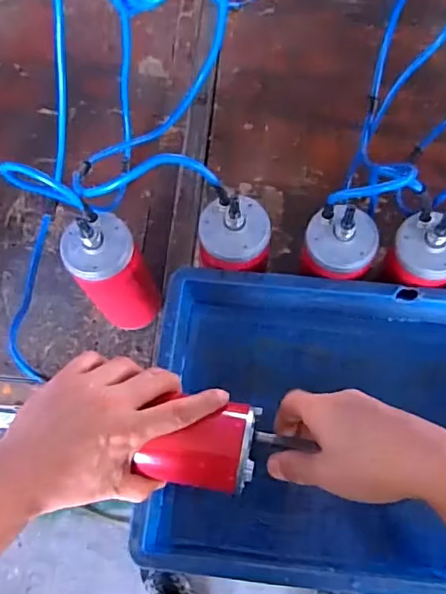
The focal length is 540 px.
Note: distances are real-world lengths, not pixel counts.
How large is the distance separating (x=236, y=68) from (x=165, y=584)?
3.592 feet

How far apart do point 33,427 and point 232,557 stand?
0.217 m

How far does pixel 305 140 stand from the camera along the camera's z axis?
80.1 centimetres

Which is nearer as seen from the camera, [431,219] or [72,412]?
[72,412]

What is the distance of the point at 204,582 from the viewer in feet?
4.171

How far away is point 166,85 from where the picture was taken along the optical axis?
2.799 ft

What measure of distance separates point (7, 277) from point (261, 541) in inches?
18.81

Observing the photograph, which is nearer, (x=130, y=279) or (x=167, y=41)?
(x=130, y=279)

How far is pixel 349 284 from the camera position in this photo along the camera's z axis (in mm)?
566

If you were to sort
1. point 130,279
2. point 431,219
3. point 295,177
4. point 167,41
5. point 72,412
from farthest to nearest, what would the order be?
point 167,41, point 295,177, point 130,279, point 431,219, point 72,412

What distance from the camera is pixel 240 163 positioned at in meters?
0.787

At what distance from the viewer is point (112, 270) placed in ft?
1.824

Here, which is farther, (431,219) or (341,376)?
(341,376)

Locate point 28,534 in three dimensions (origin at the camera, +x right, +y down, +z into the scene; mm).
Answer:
(-487, 597, 1324)

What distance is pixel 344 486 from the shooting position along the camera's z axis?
1.237 ft

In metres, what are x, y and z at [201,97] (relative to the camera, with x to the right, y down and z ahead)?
(-0.031, -0.296, 0.831)

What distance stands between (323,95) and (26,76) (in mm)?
448

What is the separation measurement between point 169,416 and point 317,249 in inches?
9.40

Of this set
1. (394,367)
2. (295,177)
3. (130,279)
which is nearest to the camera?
(130,279)

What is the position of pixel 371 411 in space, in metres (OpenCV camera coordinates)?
(0.107, 0.083, 0.379)

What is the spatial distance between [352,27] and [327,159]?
220mm

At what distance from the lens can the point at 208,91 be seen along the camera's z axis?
0.836 m

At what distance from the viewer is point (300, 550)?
58.9cm
